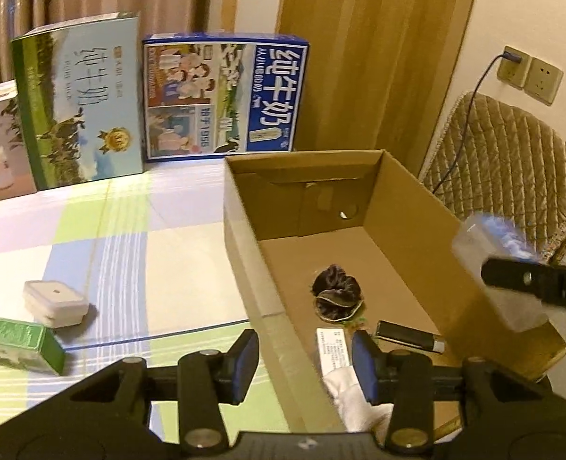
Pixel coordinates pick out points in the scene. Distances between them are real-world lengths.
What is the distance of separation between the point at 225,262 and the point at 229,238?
0.142 ft

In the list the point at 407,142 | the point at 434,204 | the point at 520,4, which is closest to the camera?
the point at 434,204

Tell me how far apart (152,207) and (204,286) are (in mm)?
178

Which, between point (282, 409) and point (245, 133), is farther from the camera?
point (245, 133)

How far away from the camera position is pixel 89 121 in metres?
0.479

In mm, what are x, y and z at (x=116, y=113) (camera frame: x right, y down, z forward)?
(-263, -185, 491)

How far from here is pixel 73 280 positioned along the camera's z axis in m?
0.380

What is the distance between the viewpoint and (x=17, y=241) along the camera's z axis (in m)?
0.412

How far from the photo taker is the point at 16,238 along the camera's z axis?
41.6 cm

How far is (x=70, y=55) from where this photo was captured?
15.66 inches

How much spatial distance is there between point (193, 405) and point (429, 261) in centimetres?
36.9

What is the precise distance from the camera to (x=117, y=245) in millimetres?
437

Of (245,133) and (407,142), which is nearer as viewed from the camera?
(245,133)

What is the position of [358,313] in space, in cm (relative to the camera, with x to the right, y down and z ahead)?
(8.6, 9.6, 39.2)

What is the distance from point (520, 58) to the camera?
1.964ft

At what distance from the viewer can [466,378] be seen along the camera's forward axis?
8.0 centimetres

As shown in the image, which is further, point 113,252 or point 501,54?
point 501,54

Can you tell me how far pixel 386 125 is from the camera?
33.32 inches

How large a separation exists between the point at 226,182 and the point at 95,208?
0.252 metres

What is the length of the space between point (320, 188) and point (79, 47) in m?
0.408

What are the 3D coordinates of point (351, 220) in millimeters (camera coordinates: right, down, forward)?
(99, -14, 504)

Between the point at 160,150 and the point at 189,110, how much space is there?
0.090 meters

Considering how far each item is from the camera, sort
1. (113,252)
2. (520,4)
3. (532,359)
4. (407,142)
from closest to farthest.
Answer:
(532,359), (113,252), (520,4), (407,142)
